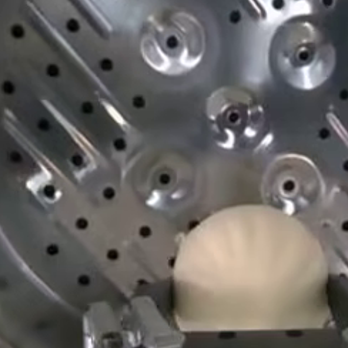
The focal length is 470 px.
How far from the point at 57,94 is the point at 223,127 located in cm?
8.9

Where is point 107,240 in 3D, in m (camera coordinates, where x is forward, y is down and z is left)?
(0.275, 0.038, 0.037)

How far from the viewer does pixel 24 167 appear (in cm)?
26.4

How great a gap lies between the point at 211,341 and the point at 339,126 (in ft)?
0.51

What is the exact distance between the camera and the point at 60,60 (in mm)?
254

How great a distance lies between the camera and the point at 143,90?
0.26 m

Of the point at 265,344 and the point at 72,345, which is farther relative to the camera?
the point at 72,345

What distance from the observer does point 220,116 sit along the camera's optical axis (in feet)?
0.85

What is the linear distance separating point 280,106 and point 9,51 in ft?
0.47

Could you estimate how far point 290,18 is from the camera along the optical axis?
25.1 centimetres

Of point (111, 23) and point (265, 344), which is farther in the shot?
point (111, 23)

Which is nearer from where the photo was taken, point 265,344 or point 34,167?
point 265,344

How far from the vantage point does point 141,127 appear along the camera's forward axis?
262 millimetres

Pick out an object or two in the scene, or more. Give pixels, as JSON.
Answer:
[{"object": "baozi", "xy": [251, 271]}]

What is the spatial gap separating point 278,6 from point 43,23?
0.12 m

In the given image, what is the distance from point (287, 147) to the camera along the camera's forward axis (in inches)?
10.37

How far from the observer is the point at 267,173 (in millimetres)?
266

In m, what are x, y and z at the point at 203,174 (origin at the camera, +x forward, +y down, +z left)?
(0.267, 0.001, -0.017)
